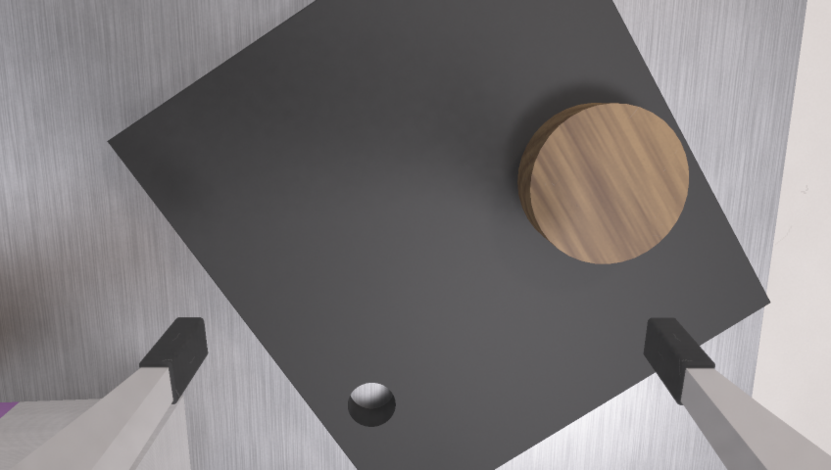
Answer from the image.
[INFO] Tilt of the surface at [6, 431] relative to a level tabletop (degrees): 90°
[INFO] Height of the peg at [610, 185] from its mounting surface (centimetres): 1.7 cm
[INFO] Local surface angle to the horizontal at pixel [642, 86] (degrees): 0°
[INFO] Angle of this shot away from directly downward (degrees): 13°
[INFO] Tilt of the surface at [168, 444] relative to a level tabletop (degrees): 90°
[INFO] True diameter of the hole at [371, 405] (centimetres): 1.7 cm
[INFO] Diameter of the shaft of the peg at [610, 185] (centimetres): 5.0 cm
